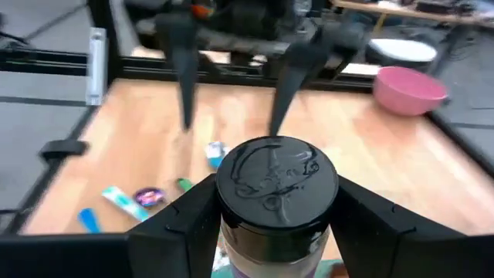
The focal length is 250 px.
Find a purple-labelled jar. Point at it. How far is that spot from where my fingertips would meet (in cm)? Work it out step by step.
Where the fingertips would meet: at (272, 182), depth ~ 10.9 cm
Purple-labelled jar: at (276, 176), depth ~ 9.0 cm
Forward = object depth - fingertip depth = 9.0 - 10.9 = -1.9 cm
Right of the fingertips ~ 0.0 cm
Down from the fingertips ~ -0.5 cm
Distance = sqrt(forward**2 + right**2 + down**2) = sqrt((-1.9)**2 + 0.0**2 + (-0.5)**2) = 2.0 cm
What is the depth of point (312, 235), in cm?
8.1
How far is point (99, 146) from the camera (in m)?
0.40
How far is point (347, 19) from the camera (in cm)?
224.1
